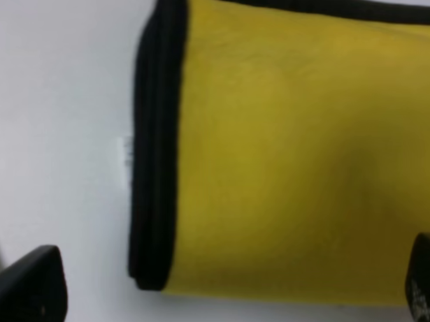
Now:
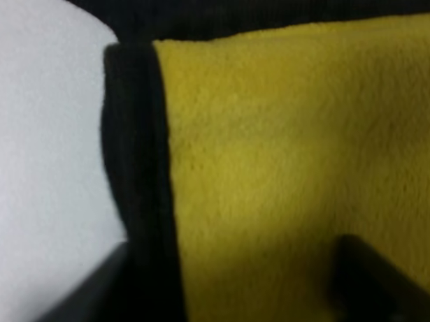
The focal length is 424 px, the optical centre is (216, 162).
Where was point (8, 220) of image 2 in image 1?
[72, 94]
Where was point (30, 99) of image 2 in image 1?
[102, 21]
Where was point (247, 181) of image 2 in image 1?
[231, 84]
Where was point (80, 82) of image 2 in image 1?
[135, 17]
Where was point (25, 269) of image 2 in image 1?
[76, 128]
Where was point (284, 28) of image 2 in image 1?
[265, 9]
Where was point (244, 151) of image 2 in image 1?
[232, 66]
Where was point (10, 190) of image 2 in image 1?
[77, 75]
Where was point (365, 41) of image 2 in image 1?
[310, 22]
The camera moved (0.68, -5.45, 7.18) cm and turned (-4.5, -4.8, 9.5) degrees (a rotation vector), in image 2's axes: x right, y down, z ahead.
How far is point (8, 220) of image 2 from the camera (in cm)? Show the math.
Same point in image 1: (72, 94)
Lens distortion: small
With the camera's turn undone = (72, 94) rotated by (4.5, 4.8, -9.5) degrees = (97, 83)
Disparity in y = 83 - 220 = -137 px
Pixels from centre = 83 - 162 = -79 px
Depth = (focal length * move down - pixels from centre * move ahead) / disparity = (424 * (-5.45) - (-79) * 7.18) / (-137) = (-2310.8 - (-567.22)) / (-137) = -1743.58 / (-137) = 12.7 cm
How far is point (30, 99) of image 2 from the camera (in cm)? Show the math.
Same point in image 1: (102, 21)
Lens distortion: small
With the camera's turn undone = (102, 21) rotated by (4.5, 4.8, -9.5) degrees = (112, 5)
Disparity in y = 5 - 99 = -94 px
Pixels from centre = 5 - 162 = -157 px
Depth = (focal length * move down - pixels from centre * move ahead) / disparity = (424 * (-5.45) - (-157) * 7.18) / (-94) = (-2310.8 - (-1127.26)) / (-94) = -1183.54 / (-94) = 12.6 cm
